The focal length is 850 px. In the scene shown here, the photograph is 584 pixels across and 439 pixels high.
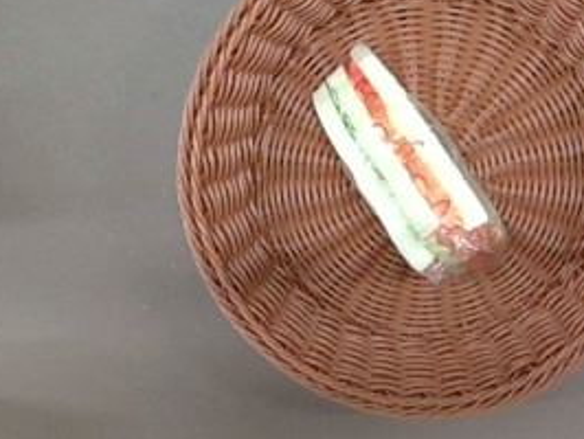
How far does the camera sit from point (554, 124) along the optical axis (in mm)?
520

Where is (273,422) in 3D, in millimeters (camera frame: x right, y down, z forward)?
(-13, 143, 596)

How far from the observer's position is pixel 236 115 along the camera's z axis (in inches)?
20.90

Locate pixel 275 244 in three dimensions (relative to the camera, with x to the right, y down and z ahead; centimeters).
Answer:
(-0.9, 1.7, 56.1)

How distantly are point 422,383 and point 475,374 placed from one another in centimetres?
3.4

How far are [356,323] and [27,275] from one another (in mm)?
225

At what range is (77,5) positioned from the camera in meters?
0.57

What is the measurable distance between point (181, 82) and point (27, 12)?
0.332 feet

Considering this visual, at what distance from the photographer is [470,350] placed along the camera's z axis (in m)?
0.54

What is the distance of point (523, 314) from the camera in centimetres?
53.9

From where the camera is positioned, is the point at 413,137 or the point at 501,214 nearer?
the point at 413,137

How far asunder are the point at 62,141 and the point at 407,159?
24.2cm

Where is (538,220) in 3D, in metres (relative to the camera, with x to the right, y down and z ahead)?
(0.157, 0.000, 0.532)

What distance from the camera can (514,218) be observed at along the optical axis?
532 mm

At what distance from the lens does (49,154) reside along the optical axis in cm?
58.6

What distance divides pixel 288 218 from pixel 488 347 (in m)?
0.15

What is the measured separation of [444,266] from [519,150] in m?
0.13

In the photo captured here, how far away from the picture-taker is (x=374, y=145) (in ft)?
1.55

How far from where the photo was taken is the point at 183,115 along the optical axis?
0.57 meters
